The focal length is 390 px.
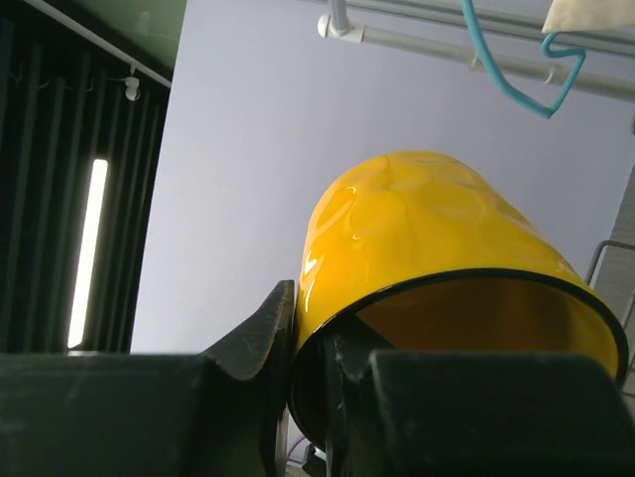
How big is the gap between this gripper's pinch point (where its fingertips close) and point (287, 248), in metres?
0.71

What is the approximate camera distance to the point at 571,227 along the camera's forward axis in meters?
0.78

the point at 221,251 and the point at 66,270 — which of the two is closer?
the point at 221,251

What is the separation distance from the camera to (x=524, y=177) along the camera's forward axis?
77.8 centimetres

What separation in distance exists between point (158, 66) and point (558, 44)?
91.57 inches

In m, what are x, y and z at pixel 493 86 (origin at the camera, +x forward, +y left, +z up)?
(0.762, -0.358, 0.307)

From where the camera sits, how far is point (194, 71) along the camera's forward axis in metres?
0.83

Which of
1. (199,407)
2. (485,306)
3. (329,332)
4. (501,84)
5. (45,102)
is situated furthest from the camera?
(45,102)

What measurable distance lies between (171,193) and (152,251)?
144 mm

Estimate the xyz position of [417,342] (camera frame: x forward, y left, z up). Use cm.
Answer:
(15.6, -4.2, -4.0)

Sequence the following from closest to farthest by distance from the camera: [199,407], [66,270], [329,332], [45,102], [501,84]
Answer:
[199,407], [329,332], [501,84], [45,102], [66,270]

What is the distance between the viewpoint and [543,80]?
518 millimetres

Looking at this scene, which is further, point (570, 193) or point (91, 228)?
point (91, 228)

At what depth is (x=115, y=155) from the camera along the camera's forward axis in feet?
7.90

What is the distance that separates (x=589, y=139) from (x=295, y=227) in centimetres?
60.9

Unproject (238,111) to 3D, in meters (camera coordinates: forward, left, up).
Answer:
(0.829, 0.157, 0.279)

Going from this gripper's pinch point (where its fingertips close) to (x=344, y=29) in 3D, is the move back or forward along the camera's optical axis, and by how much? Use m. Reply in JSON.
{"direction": "forward", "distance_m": 0.370}

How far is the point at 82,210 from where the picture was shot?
224.1cm

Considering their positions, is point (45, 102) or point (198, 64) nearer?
point (198, 64)

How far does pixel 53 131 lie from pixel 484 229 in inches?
90.74

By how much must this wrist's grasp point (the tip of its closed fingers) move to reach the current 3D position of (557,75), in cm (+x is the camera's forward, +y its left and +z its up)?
(35.4, -32.2, 23.7)

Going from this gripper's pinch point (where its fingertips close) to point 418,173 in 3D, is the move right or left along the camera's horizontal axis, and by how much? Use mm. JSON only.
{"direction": "right", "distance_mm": 38}

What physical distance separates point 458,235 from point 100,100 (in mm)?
2484

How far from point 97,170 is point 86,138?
0.620 ft

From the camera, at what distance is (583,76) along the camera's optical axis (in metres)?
0.50

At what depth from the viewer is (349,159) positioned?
81.4cm

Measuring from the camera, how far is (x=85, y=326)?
2.51m
